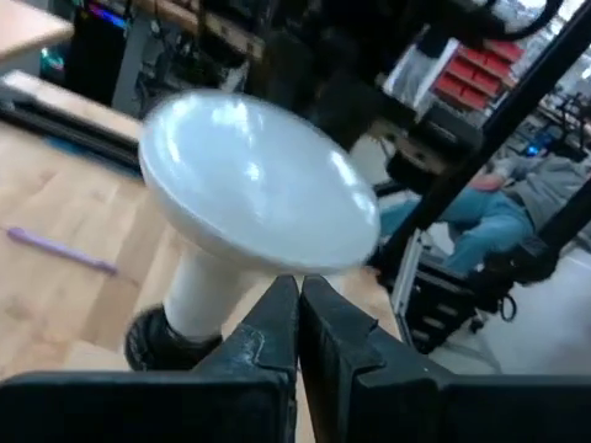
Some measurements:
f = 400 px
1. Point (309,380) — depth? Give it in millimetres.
88 millimetres
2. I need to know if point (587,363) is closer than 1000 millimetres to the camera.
no
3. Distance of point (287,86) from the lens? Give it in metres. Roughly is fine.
0.22 metres
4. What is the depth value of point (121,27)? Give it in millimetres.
1910 millimetres
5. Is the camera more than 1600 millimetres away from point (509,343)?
yes
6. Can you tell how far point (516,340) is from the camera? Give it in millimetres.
2503 millimetres
